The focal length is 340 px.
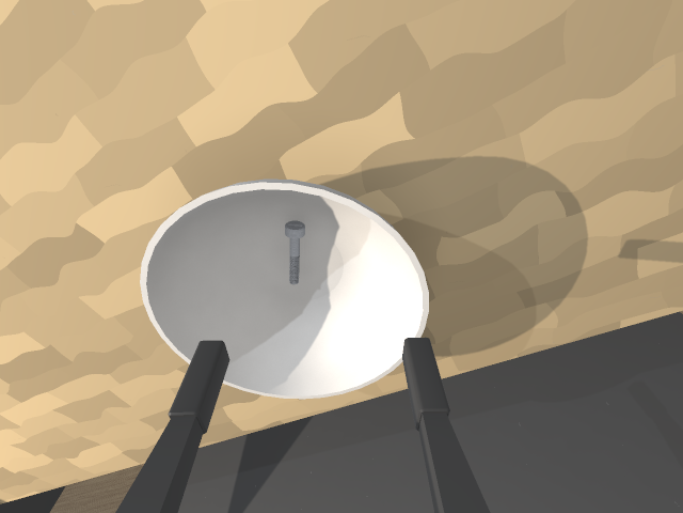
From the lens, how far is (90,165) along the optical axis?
0.182 metres

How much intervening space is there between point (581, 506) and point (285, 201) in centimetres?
56.3

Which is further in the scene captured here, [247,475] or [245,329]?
[247,475]

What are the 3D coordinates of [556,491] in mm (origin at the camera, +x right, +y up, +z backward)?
(297, -324, -469)

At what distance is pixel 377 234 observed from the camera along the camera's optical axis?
0.590ft

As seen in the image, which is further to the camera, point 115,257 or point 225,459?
point 225,459

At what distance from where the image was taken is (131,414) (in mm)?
316

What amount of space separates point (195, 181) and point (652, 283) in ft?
0.954

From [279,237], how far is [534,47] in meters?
0.155

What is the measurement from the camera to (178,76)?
158mm

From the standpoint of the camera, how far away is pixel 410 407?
26.10 inches

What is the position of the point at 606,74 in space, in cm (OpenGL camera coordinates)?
(12.1, 8.3, -15.5)

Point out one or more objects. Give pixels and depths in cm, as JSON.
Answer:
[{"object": "bowl", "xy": [271, 316], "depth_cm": 23.1}, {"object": "bolt", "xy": [295, 234], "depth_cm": 18.6}]

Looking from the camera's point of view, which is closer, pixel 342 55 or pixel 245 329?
pixel 342 55

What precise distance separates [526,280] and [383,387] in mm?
143

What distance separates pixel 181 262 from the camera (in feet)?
0.606

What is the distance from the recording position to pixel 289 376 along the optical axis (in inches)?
8.79

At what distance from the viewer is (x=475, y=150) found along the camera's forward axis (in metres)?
0.175
